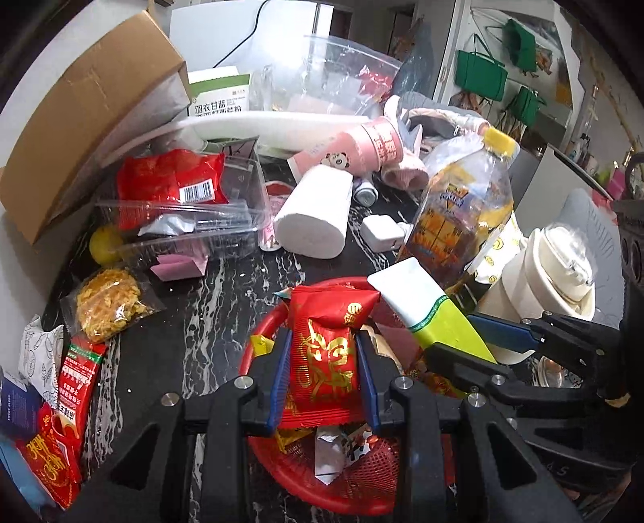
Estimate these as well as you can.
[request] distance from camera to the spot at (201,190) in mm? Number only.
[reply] 246
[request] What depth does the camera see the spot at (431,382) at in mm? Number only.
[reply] 137
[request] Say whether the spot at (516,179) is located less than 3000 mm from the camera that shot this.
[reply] Yes.
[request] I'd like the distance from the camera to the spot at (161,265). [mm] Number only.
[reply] 213
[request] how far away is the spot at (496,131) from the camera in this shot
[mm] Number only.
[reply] 143
